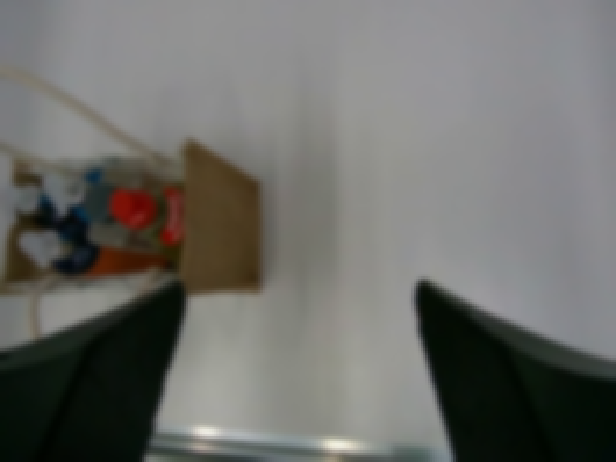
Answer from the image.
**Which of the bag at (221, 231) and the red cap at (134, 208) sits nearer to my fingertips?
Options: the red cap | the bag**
the red cap

